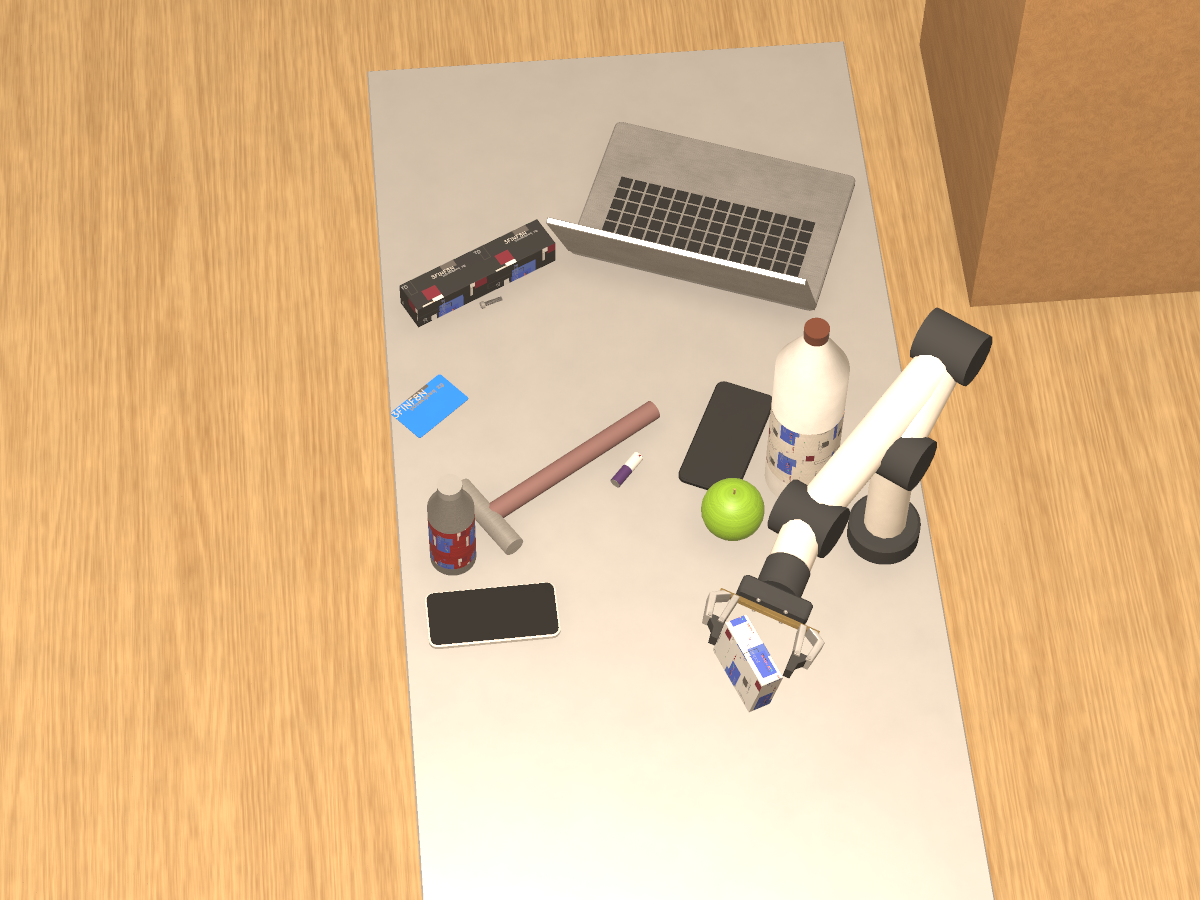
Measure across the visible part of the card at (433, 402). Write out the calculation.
True span ≈ 8.2 cm
Endpoints: (405, 425), (454, 386)
Apparent span = √((454 - 405)² + (425 - 386)²) = 63 px
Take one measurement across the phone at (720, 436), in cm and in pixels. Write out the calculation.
True span ≈ 7.7 cm
Endpoints: (698, 427), (754, 450)
Apparent span = √((754 - 698)² + (450 - 427)²) = 61 px
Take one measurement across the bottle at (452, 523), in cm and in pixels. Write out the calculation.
True span ≈ 5.5 cm
Endpoints: (428, 525), (474, 523)
Apparent span = √((474 - 428)² + (525 - 523)²) = 46 px
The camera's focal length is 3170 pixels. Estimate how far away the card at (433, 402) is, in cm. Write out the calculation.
Distance = focal length × true span / apparent span = 3170 × 8.2 / 63 = 412.6 cm
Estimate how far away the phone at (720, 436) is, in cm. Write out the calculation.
Distance = focal length × true span / apparent span = 3170 × 7.7 / 61 = 400.1 cm
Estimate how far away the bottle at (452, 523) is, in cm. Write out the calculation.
Distance = focal length × true span / apparent span = 3170 × 5.5 / 46 = 379.0 cm
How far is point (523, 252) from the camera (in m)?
4.065
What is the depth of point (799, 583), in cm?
364.9
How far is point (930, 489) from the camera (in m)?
4.885
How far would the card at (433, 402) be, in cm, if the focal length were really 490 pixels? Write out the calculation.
Distance = focal length × true span / apparent span = 490 × 8.2 / 63 = 63.8 cm
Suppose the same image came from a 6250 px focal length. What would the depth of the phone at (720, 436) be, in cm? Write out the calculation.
Distance = focal length × true span / apparent span = 6250 × 7.7 / 61 = 788.9 cm
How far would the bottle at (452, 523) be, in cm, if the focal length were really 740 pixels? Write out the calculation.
Distance = focal length × true span / apparent span = 740 × 5.5 / 46 = 88.5 cm
